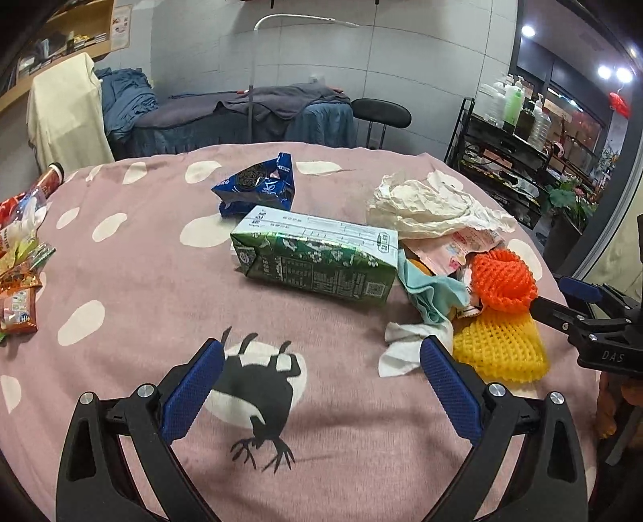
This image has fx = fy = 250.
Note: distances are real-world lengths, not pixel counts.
the point at [280, 305] distance from the point at [167, 366] ... 9.8 centimeters.
the point at [280, 305] depth ... 18.7 centimeters.
d_depth(the point at [417, 245], the point at [303, 455]) ... 12.6 centimeters.
distance camera to the point at [433, 99] ... 96.3 centimeters.
more distant of the point at [421, 229] / the point at [167, 366] ... The point at [421, 229].
sensor-to-point at [179, 240] distance ... 24.1 centimeters.
